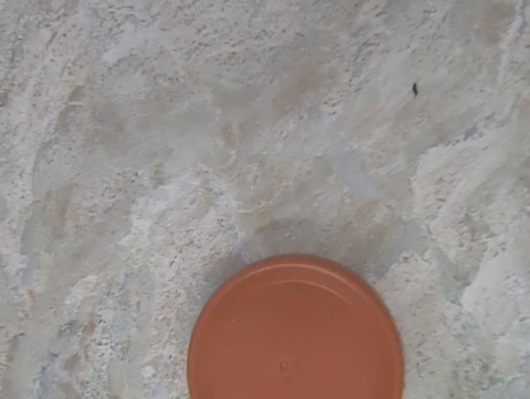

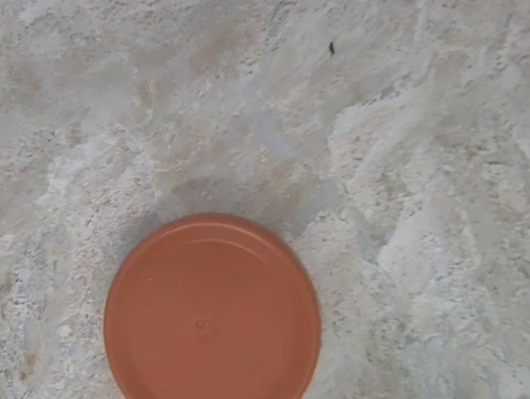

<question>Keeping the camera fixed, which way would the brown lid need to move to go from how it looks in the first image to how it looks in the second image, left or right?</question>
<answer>Left.</answer>
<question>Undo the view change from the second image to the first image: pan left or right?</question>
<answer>Right.</answer>
